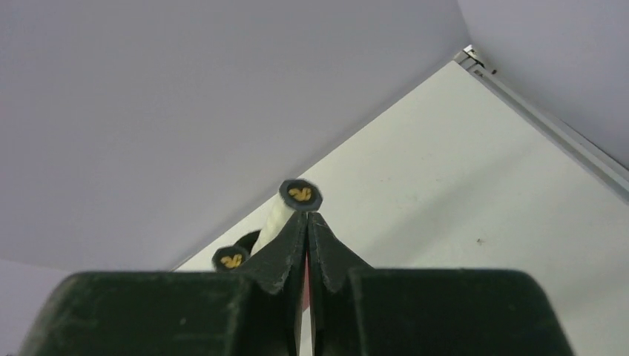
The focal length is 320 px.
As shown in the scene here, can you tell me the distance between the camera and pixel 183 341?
0.029m

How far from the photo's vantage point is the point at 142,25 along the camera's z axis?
0.509m

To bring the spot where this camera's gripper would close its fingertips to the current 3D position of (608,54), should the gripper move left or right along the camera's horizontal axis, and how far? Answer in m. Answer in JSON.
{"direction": "right", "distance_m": 0.356}

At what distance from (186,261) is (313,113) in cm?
62.0

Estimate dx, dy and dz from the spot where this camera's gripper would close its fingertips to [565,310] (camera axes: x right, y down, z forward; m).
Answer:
(0.333, 0.155, 0.264)

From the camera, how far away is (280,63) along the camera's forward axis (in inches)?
24.78

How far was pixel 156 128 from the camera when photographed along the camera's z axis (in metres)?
0.655

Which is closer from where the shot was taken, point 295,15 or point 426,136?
point 295,15

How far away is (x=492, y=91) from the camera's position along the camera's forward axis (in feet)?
2.037

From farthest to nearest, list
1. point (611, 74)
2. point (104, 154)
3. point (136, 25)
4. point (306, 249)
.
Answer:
point (104, 154)
point (136, 25)
point (611, 74)
point (306, 249)

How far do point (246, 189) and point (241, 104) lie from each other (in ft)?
0.874

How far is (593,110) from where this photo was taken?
46.0cm

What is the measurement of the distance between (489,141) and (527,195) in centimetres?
12.2

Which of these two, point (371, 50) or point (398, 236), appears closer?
point (398, 236)

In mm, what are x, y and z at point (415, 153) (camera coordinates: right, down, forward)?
(212, -48, 663)

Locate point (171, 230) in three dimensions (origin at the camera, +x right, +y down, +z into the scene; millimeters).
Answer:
(-390, 147, 892)

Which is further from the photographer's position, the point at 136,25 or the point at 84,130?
the point at 84,130

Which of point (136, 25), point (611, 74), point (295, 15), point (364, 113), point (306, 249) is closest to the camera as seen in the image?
point (306, 249)

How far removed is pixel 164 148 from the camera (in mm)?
695

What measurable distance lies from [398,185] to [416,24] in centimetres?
33.1

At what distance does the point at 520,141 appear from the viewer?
543 mm

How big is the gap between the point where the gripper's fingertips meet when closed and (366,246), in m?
0.514

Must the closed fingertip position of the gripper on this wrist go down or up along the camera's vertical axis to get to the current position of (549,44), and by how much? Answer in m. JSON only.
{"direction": "up", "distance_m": 0.209}

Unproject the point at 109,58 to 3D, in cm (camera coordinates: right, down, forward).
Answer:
(-33.9, -19.8, 53.3)

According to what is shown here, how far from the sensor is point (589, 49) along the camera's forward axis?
0.399 metres

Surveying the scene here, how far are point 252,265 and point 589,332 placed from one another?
19.68 inches

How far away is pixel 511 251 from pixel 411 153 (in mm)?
267
